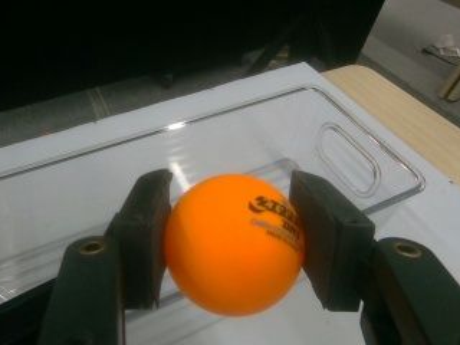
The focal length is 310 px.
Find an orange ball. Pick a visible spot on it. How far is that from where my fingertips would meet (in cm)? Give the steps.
Where the fingertips would meet: at (225, 190), depth ≈ 11.2 cm
Orange ball: at (232, 242), depth ≈ 7.5 cm
Ahead = object depth - fingertip depth = 7.5 - 11.2 = -3.7 cm
Right of the fingertips ≈ -0.1 cm
Down from the fingertips ≈ 1.0 cm
Straight-line distance = √(ahead² + right² + down²) = √((-3.7)² + (-0.1)² + 1.0²) = 3.8 cm
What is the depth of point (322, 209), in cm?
7.7
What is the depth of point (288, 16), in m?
1.267
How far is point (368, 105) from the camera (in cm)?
35.3
